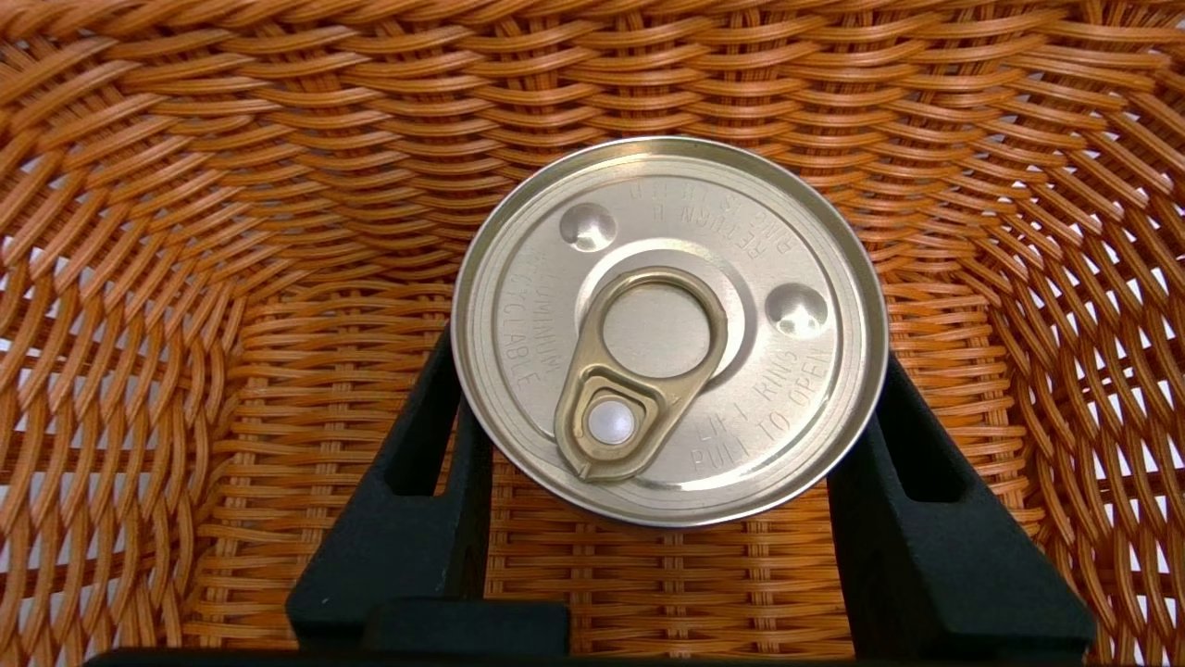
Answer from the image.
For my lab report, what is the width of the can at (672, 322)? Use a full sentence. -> The physical width of the can at (672, 322) comes out to 7 cm.
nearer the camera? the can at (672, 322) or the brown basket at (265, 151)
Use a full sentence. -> Looking at the can at (672, 322) and the brown basket at (265, 151), what sits nearer the lens is the can.
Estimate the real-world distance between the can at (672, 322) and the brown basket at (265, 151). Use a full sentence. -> The segment joining the can at (672, 322) and the brown basket at (265, 151) has a length of 13 cm.
